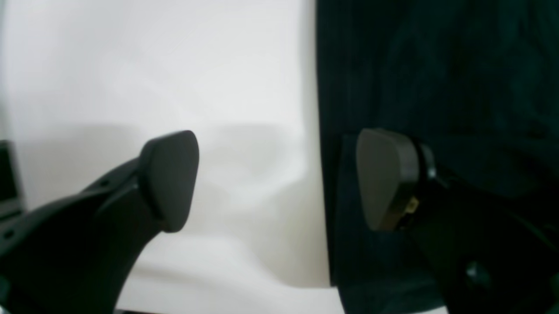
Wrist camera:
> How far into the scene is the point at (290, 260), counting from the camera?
0.186 metres
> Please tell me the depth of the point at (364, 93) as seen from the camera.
0.157 metres
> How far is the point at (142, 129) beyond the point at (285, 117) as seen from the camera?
0.029 metres
